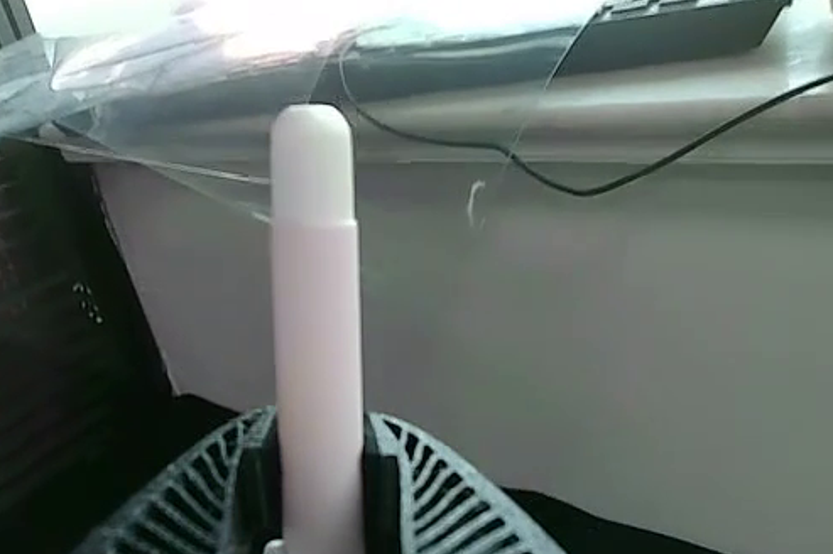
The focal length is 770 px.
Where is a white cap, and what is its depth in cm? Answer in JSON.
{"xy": [310, 134], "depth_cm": 12.0}
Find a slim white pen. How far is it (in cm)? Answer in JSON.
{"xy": [313, 218], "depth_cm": 12.1}
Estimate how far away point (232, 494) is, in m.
0.11
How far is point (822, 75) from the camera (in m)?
0.26
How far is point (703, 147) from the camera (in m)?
0.29
